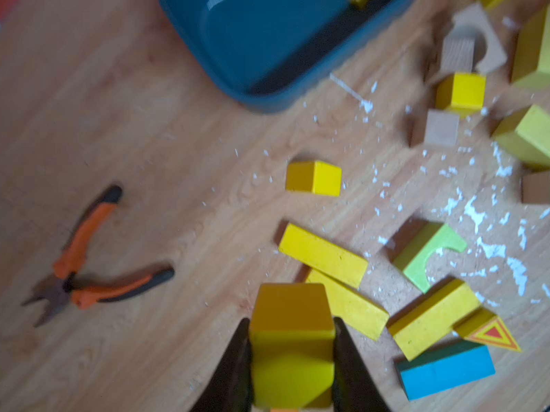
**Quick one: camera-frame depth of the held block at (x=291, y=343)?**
3.1 in

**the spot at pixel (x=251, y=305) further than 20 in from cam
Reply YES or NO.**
NO

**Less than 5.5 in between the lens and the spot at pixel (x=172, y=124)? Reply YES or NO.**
NO

